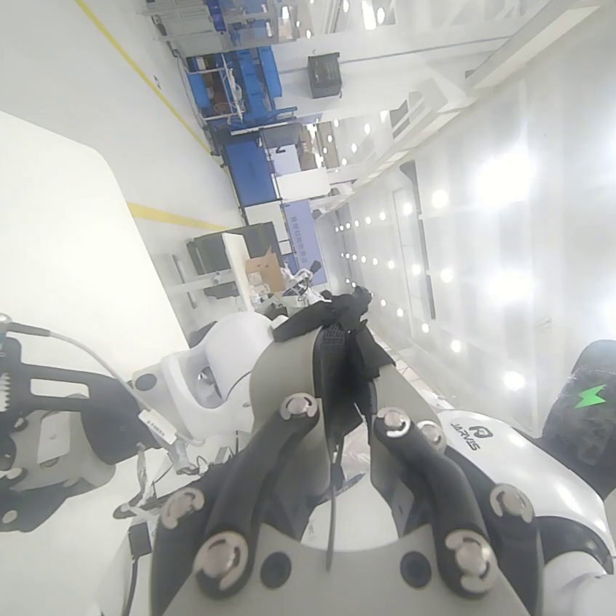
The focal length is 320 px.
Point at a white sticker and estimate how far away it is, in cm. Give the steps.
Location: (157, 421)
Edges: (144, 410), (174, 441)
Span in pixels = √((174 - 144)² + (441 - 410)²) = 43 px
Real span ≈ 3.3 cm
Distance from the camera = focal length × real span / span in pixels = 320 × 3.3 / 43 = 24.6 cm
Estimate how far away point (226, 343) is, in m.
0.298
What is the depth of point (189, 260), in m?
3.329
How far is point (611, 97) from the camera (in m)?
3.624
